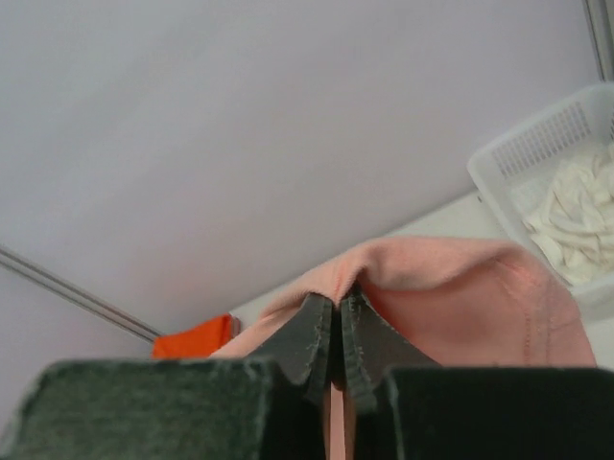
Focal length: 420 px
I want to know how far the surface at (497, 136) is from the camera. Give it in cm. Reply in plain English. The surface at (497, 136) appears at a camera distance of 72.9 cm.
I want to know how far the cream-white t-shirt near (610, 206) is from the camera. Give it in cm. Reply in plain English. The cream-white t-shirt near (610, 206) appears at a camera distance of 55.4 cm.
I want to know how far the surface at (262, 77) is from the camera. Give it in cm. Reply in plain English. The surface at (262, 77) appears at a camera distance of 66.3 cm.
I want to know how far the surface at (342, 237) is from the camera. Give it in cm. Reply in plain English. The surface at (342, 237) appears at a camera distance of 90.0 cm.
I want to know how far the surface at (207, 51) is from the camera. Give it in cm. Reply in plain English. The surface at (207, 51) appears at a camera distance of 63.6 cm.
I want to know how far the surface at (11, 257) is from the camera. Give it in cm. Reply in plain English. The surface at (11, 257) appears at a camera distance of 91.7 cm.
